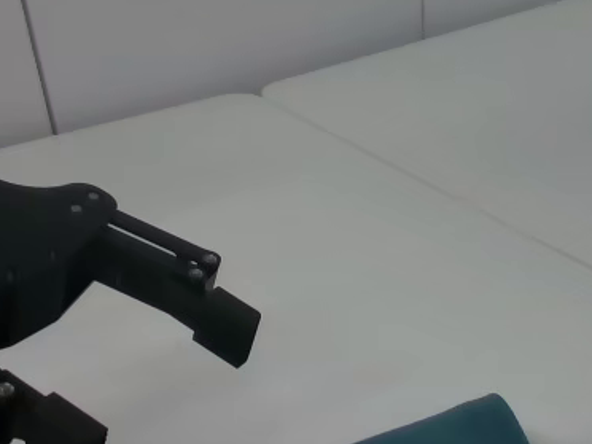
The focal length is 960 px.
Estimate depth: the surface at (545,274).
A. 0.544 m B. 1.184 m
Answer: A.
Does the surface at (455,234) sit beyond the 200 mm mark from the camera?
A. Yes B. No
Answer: A.
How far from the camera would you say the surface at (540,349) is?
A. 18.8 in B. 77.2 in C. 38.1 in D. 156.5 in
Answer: A.
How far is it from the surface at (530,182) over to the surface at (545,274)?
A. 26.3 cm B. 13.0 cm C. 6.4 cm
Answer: B.
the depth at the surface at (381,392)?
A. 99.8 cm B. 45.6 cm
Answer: B.
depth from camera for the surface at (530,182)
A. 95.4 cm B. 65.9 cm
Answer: B.
